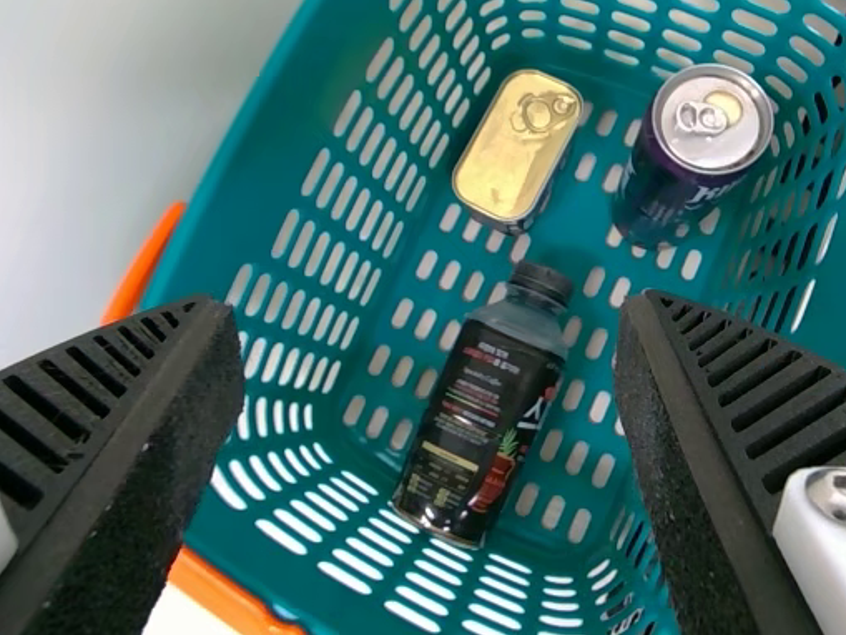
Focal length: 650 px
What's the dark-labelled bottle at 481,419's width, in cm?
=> Close to 6.1cm.
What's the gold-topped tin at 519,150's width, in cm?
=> Close to 5.7cm.
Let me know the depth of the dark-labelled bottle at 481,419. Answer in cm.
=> The camera is 35.9cm from the dark-labelled bottle at 481,419.
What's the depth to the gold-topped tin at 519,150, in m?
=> The gold-topped tin at 519,150 sits about 0.412m away.
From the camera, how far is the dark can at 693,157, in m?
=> Approximately 0.297m.
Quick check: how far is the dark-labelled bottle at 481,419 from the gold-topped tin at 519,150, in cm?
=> Roughly 16.8cm in a straight line.
